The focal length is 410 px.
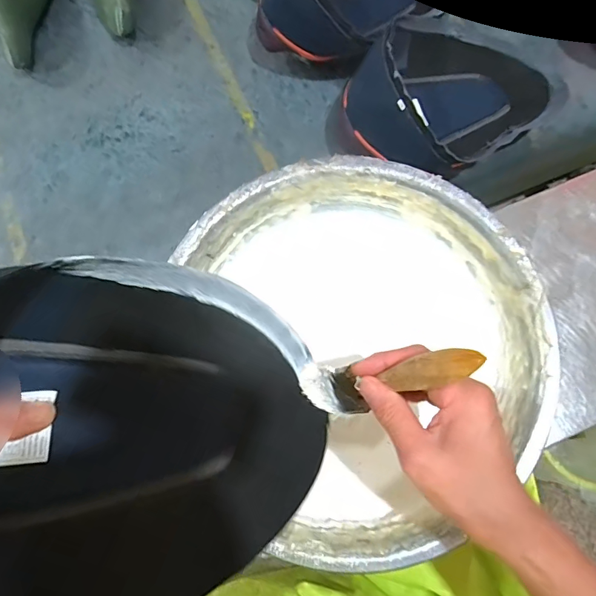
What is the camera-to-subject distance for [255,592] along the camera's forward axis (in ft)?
1.036

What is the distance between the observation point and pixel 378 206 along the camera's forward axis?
417mm

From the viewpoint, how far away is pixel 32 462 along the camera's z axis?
21.9cm

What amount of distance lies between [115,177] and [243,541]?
0.461 m

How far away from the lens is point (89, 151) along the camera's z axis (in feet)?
1.772

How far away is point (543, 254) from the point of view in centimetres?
44.9

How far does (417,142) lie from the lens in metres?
0.432

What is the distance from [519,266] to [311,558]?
0.947 ft

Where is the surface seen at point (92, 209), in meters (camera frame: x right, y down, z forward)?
(-0.257, -0.111, 0.517)

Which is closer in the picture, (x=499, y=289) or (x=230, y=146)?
(x=499, y=289)

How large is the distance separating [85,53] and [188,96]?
0.173 metres

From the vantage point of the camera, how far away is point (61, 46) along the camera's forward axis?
58.7cm

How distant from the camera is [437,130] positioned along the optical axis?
1.664ft

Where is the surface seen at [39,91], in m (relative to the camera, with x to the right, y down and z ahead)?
(-0.353, -0.283, 0.566)

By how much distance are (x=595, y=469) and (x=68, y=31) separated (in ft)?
3.898

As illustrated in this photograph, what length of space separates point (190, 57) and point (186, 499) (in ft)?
1.860

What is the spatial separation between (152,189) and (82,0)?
33.9 centimetres

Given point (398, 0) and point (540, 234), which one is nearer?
point (540, 234)

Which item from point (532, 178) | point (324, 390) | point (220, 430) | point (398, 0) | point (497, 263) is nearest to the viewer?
point (220, 430)

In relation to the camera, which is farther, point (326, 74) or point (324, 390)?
point (326, 74)

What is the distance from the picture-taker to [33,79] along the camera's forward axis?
1.864 ft

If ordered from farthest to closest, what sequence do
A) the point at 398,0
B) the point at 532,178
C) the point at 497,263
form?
the point at 398,0, the point at 532,178, the point at 497,263

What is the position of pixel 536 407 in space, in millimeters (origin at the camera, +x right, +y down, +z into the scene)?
(191, 88, 331)
